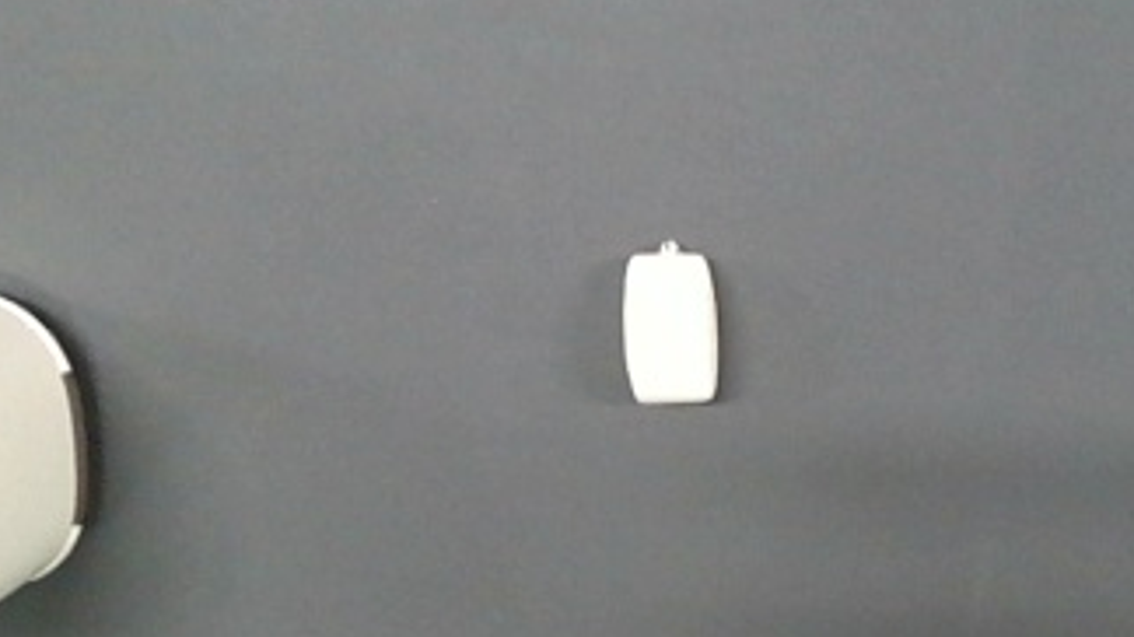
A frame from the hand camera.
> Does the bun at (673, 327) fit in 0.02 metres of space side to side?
no
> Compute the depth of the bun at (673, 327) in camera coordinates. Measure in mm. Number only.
565
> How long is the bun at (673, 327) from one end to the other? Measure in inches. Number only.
2.7
